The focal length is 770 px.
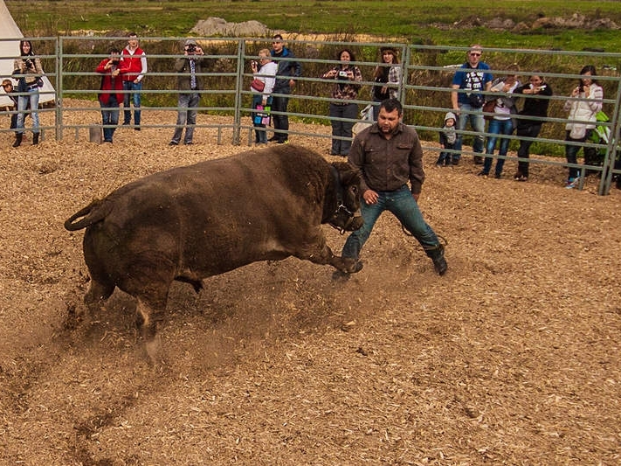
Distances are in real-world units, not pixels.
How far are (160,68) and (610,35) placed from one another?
27.0 meters

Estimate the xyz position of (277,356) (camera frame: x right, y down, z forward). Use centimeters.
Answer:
(-26, 96, 600)

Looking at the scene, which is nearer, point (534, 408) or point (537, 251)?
point (534, 408)

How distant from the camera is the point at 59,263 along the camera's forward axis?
7711mm

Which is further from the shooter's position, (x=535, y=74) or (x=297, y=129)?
(x=297, y=129)

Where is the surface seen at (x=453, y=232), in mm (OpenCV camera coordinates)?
(1697, -10, 9113)

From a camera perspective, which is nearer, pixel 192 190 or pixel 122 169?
pixel 192 190

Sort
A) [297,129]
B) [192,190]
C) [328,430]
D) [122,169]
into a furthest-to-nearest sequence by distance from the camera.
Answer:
[297,129] > [122,169] > [192,190] > [328,430]

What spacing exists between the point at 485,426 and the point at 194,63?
989 centimetres

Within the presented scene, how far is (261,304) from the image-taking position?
23.1 feet

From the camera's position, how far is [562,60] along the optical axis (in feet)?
80.9

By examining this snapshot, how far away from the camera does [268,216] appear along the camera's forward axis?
249 inches

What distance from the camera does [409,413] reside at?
5187mm

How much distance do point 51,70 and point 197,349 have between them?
1602 centimetres

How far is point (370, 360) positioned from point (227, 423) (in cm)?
133

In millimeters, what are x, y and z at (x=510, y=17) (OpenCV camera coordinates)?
(12401, -13379, 47731)

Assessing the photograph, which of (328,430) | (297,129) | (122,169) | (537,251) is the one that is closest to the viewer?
(328,430)

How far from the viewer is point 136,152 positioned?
1154 centimetres

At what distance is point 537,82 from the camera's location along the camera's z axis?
1123 centimetres

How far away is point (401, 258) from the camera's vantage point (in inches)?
325

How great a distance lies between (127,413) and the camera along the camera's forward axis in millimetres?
5237

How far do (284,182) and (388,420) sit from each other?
2308mm

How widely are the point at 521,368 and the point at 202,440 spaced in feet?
8.25
